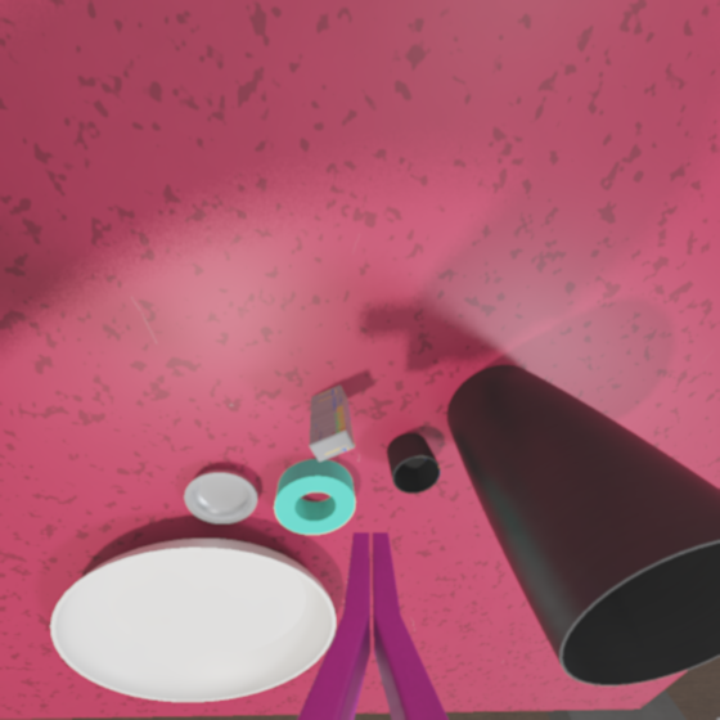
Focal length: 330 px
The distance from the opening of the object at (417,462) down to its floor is 0.023 m.
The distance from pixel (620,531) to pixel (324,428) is 0.138 m.
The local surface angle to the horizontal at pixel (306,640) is 41 deg.
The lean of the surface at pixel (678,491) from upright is 1 deg.
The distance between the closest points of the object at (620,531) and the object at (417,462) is 0.016 m.
